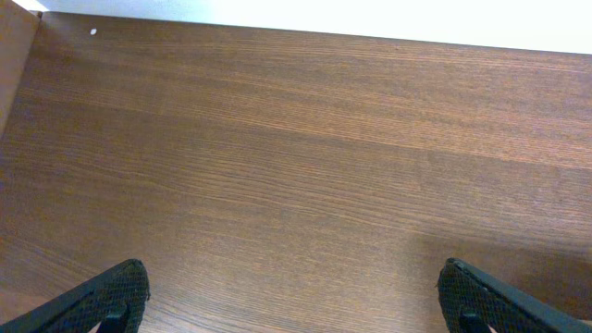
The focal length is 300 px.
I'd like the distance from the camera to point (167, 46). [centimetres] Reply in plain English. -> Point (167, 46) sits 45.2 centimetres from the camera.
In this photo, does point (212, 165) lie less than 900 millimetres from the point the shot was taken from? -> Yes.
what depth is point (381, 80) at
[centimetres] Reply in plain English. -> The camera sees point (381, 80) at a depth of 40.2 centimetres.
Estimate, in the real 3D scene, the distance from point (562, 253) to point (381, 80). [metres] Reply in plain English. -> The distance from point (562, 253) to point (381, 80) is 0.294 metres.
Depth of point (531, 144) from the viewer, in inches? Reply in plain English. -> Measured from the camera, point (531, 144) is 14.4 inches away.
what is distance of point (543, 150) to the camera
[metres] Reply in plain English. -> The z-distance from the camera to point (543, 150) is 0.362 metres.
